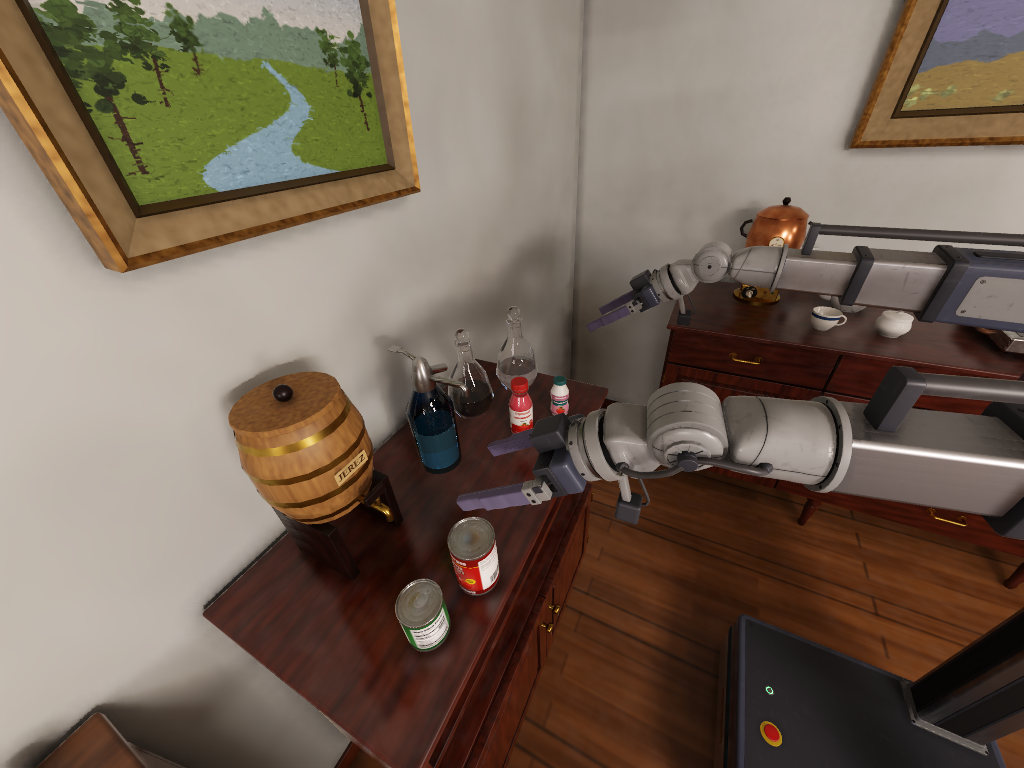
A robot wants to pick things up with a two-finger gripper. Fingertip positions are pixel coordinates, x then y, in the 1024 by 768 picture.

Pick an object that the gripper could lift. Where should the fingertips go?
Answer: [[394, 630], [449, 595]]

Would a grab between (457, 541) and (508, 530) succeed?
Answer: No

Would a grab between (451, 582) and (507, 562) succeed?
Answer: No

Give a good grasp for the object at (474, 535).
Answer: [[445, 557], [500, 542]]

